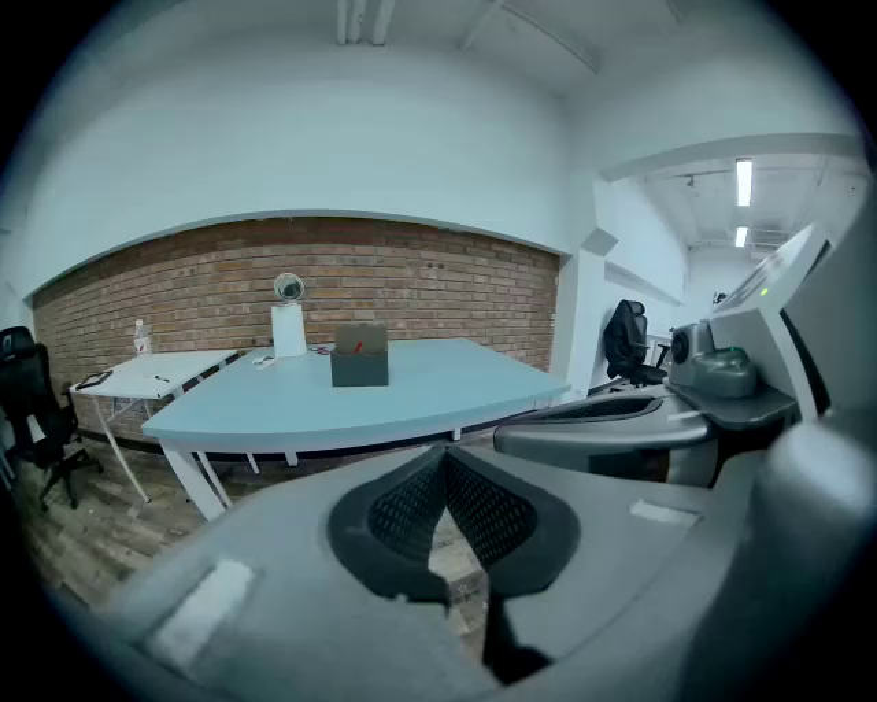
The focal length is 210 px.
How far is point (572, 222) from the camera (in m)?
1.27
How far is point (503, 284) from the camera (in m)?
1.30
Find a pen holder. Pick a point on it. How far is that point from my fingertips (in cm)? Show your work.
Where the fingertips would meet: at (453, 444), depth ≈ 11.0 cm
Pen holder: at (358, 362), depth ≈ 52.2 cm
Forward = object depth - fingertip depth = 52.2 - 11.0 = 41.2 cm
Right of the fingertips ≈ -22.2 cm
Down from the fingertips ≈ -1.7 cm
Distance = √(forward² + right² + down²) = √(41.2² + (-22.2)² + (-1.7)²) = 46.8 cm
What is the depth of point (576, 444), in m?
0.07
